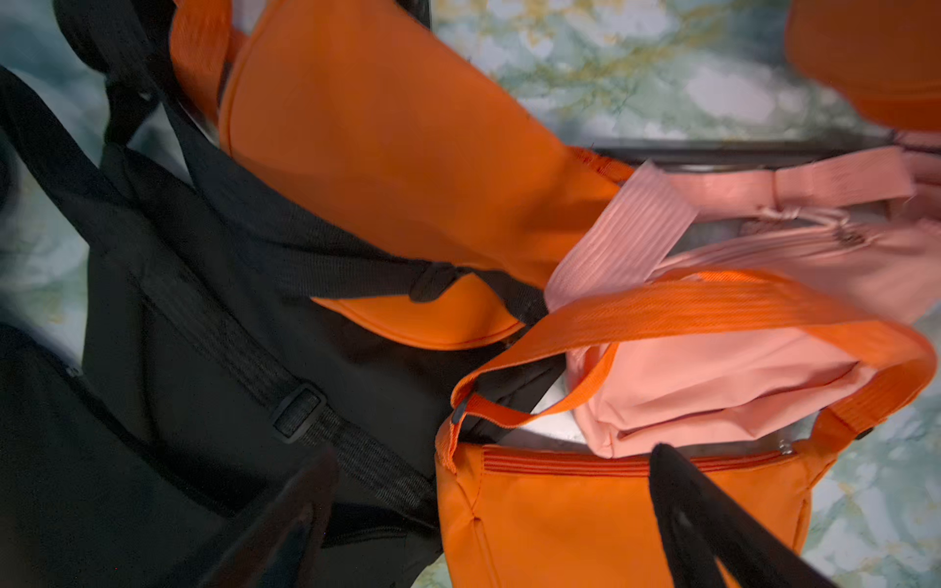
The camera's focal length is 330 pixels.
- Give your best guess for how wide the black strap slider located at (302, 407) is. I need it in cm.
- About 2.4 cm
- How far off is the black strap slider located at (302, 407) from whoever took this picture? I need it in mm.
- About 213 mm
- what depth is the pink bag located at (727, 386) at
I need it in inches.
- About 10.3 in
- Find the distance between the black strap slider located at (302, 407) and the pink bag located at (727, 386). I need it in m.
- About 0.315 m
